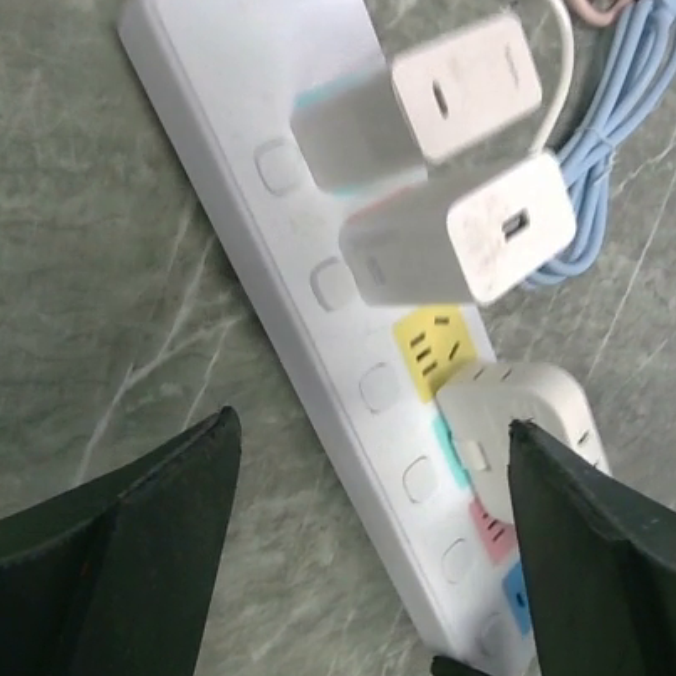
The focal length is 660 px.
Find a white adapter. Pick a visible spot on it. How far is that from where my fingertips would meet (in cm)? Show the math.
Where the fingertips would meet: at (372, 431), depth ~ 14.9 cm
White adapter: at (458, 239), depth ~ 18.7 cm
Forward = object depth - fingertip depth = 18.7 - 14.9 = 3.8 cm
Right of the fingertips ~ 2.3 cm
Down from the fingertips ~ -5.0 cm
Distance = sqrt(forward**2 + right**2 + down**2) = sqrt(3.8**2 + 2.3**2 + (-5.0)**2) = 6.7 cm
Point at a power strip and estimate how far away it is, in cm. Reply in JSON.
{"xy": [235, 42], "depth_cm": 20.2}
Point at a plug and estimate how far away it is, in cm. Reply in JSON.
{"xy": [485, 398], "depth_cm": 24.4}
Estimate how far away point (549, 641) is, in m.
0.111
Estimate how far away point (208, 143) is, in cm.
20.2
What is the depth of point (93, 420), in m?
0.227
